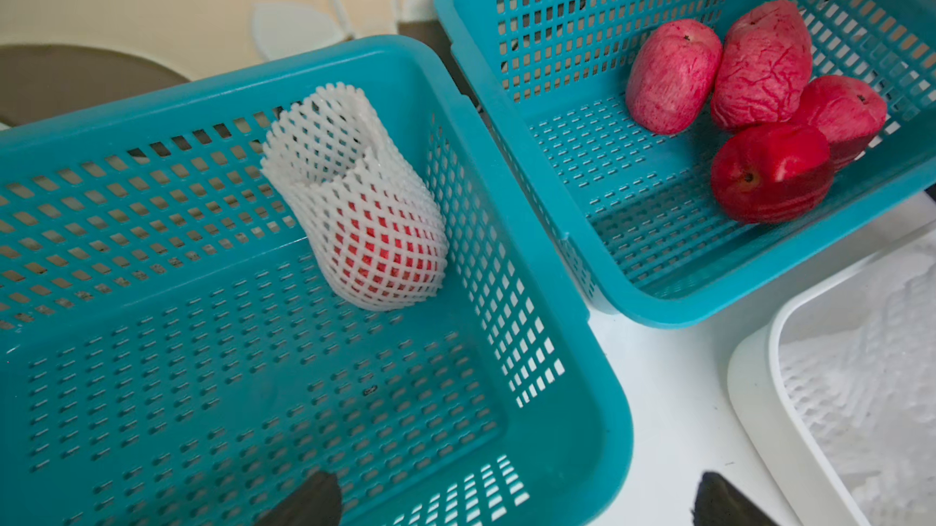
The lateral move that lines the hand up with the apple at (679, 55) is 127 millimetres right.
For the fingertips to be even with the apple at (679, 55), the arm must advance 266 millimetres.
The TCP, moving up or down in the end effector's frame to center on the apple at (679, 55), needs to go 109 millimetres up.
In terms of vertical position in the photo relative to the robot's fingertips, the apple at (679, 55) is further up.
